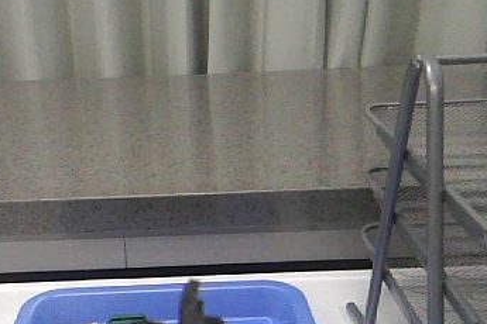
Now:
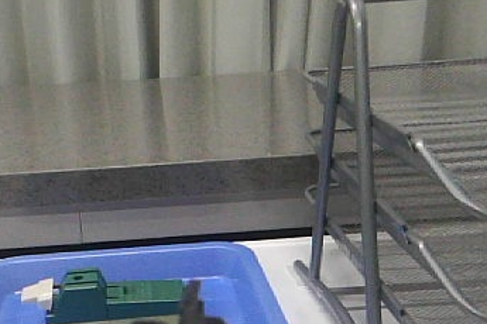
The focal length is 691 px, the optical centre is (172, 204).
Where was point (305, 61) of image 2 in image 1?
[361, 57]
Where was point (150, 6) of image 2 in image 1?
out of view
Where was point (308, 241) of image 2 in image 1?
[362, 278]
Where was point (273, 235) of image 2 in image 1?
[324, 267]
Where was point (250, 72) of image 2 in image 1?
[302, 69]
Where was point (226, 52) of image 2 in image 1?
[278, 49]
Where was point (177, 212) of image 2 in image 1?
[224, 240]
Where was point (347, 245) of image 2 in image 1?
[407, 308]
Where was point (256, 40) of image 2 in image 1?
[310, 36]
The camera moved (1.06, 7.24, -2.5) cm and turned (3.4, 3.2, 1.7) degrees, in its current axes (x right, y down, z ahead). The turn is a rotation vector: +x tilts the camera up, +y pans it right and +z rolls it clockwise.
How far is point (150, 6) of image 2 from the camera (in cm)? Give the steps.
Match in image 1: out of view, so can't triangulate
Depth by eye ≈ 124.6 cm
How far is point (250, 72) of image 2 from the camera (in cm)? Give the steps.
Match in image 1: (302, 69)
Lens distortion: small
Corrected for the turn = (302, 69) rotated by (-3.4, -3.2, -1.7) degrees = (258, 109)
Disparity in y = 109 - 72 = 37 px
Pixels from centre = 109 - 204 = -95 px
Depth = (focal length * move down - pixels from centre * move ahead) / disparity = (691 * 7.24 - (-95) * (-2.5)) / 37 = (5002.84 - 237.5) / 37 = 4765.34 / 37 = 128.8 cm
